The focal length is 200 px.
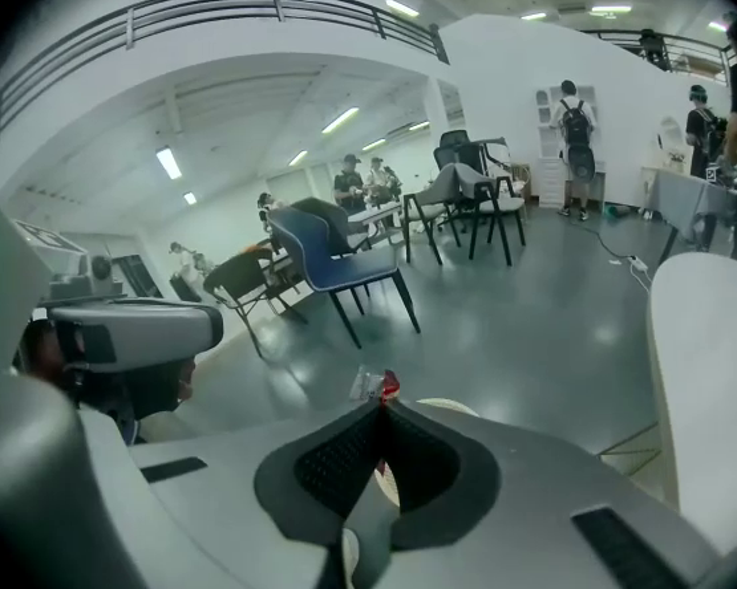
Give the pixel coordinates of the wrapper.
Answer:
(376,386)

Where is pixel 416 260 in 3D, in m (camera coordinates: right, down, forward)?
(0.476, -0.341, 1.953)

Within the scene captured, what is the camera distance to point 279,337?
1529 mm

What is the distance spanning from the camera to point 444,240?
221.5 centimetres

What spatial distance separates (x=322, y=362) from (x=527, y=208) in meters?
3.59

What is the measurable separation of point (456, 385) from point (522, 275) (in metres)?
1.03

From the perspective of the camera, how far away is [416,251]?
7.143 ft

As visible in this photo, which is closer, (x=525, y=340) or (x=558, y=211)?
(x=525, y=340)

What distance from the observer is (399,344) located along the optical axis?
107.9cm

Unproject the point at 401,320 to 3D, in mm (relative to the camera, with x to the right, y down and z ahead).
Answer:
(210, 164, 1248)

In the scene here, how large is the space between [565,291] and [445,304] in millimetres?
808

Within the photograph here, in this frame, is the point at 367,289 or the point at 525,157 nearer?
the point at 367,289

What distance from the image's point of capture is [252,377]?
1202 mm

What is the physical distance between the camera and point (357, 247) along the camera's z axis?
1452mm

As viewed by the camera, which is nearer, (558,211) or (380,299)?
(380,299)

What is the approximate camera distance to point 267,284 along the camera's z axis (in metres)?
1.36

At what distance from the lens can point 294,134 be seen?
3681mm

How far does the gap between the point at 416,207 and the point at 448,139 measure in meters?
1.10
